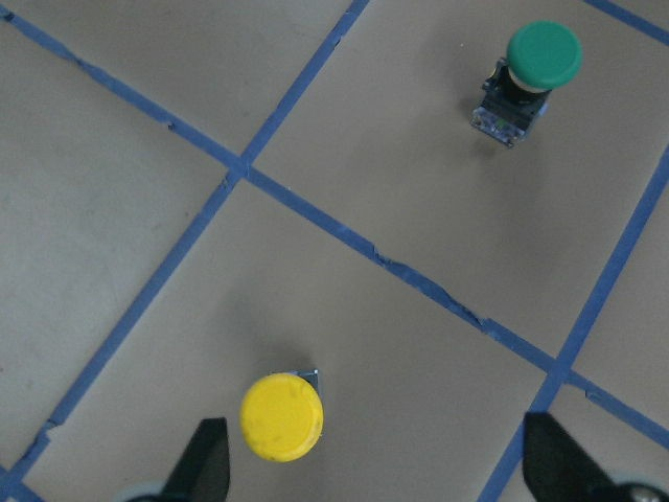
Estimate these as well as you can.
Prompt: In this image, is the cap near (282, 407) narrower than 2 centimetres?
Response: No.

